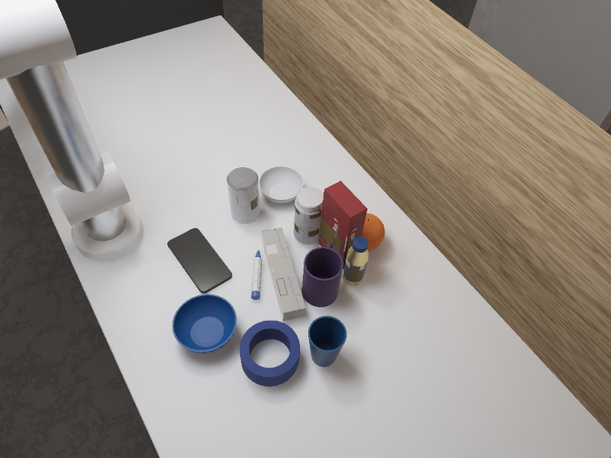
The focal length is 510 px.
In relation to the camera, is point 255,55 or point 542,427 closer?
point 542,427

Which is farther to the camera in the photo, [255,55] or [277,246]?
[255,55]

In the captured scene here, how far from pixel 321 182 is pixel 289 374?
494mm

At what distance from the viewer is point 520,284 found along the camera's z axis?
1193mm

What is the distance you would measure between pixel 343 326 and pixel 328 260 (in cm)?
16.2

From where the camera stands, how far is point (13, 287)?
6.046 feet

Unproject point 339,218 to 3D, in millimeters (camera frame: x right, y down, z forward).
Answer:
(66, -20, 984)

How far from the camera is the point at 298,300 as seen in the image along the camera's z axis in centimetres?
100.4

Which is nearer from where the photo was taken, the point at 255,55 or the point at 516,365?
the point at 516,365

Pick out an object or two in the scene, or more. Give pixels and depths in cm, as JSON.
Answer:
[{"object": "bottle", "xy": [356, 262], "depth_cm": 99.6}, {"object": "box", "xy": [283, 274], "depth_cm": 103.7}, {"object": "marker", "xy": [256, 276], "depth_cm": 105.3}]

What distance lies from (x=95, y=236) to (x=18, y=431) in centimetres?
88.5

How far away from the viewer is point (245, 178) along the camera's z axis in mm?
1072

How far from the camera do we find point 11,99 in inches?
53.70

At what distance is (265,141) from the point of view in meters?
1.314

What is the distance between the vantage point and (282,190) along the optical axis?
3.978ft

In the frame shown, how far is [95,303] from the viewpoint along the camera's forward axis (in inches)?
40.24

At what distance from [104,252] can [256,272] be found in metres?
0.313

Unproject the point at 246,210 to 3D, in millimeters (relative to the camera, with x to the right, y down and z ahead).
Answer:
(-127, -41, 1112)
